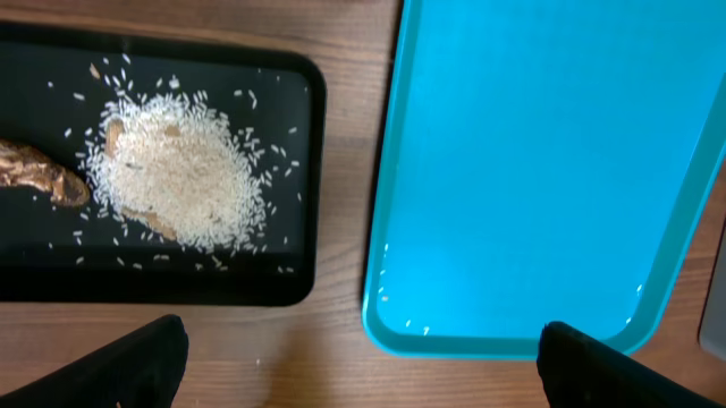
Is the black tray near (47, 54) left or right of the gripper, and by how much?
It comes to 8.5 in left.
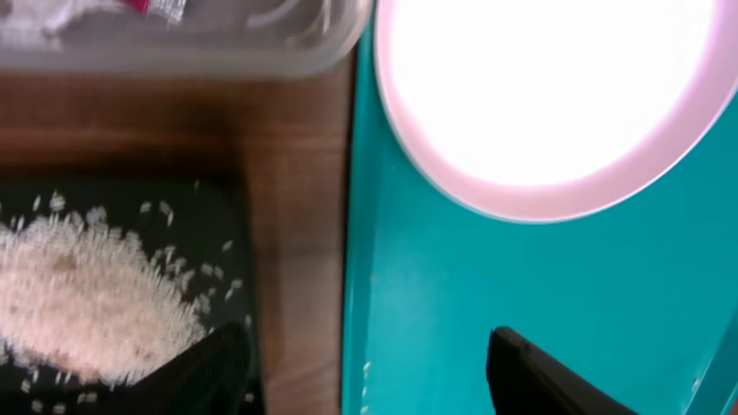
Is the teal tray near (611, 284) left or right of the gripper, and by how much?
It comes to 6.5 in right.
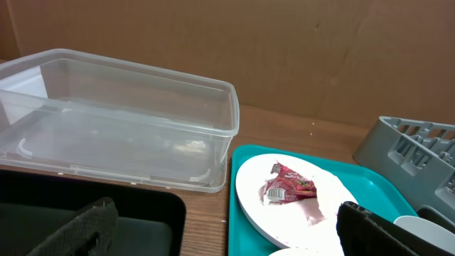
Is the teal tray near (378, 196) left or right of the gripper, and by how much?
It comes to 10.4 in right.
